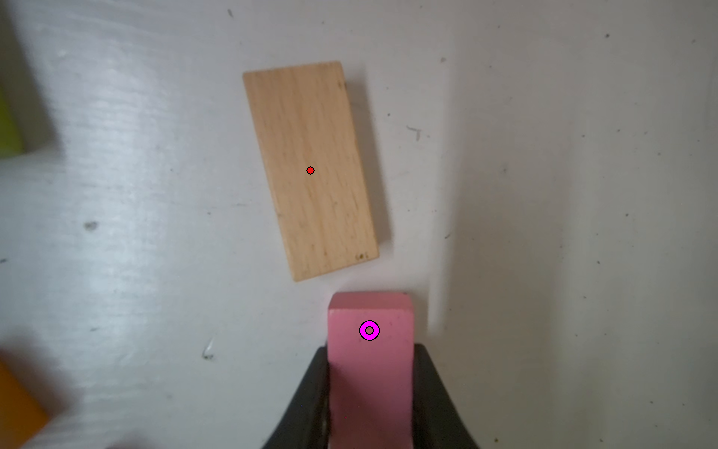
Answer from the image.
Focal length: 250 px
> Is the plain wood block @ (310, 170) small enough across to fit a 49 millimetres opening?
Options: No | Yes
Yes
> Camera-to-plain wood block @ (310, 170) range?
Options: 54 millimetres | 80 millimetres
80 millimetres
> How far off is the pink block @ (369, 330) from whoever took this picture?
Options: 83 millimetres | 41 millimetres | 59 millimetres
83 millimetres
